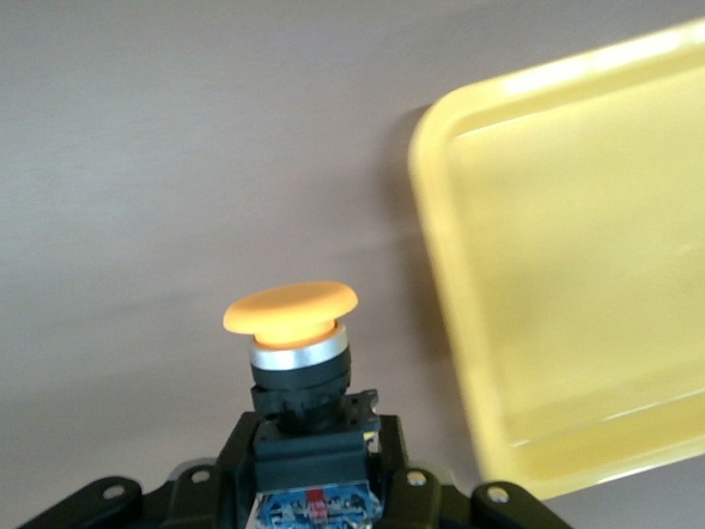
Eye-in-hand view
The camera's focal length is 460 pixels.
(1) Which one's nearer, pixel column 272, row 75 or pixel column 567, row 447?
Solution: Pixel column 272, row 75.
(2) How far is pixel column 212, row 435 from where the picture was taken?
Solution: 30.1 cm.
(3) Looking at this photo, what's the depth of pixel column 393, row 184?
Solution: 27.6 cm.
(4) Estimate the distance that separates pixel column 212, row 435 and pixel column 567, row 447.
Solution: 24.0 cm.
